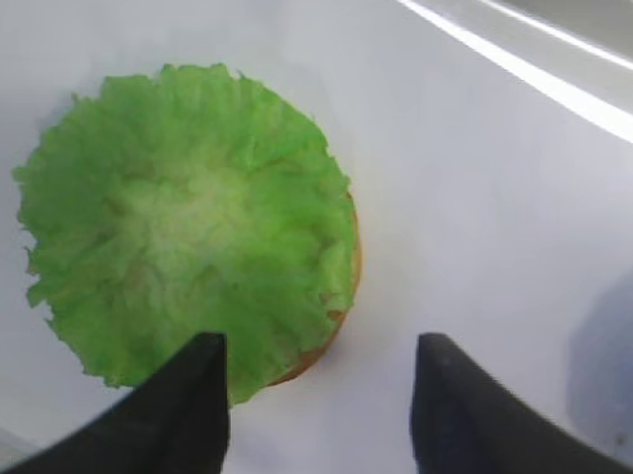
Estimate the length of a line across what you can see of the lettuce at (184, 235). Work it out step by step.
Actual size ≈ 11.4 cm
Opposite edges: (29, 255), (353, 215)
Size in pixels = sqrt((353 - 29)^2 + (255 - 215)^2) = 326 px
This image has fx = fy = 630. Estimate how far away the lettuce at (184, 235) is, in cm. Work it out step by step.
Distance = focal length * actual size / size in pixels = 630 * 11.4 / 326 = 22.0 cm
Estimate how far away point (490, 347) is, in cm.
23.2
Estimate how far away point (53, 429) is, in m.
0.259
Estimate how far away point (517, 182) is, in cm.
22.0
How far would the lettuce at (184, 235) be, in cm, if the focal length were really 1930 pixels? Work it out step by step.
Distance = focal length * actual size / size in pixels = 1930 * 11.4 / 326 = 67.5 cm
